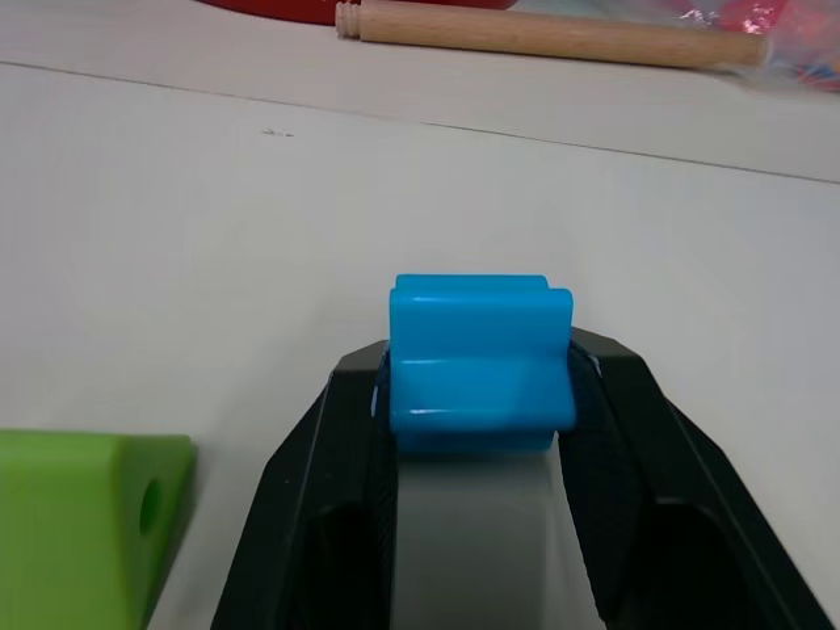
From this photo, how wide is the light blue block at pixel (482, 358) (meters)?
I'd say 0.029m.
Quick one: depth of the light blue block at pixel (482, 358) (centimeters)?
Roughly 8.5cm.
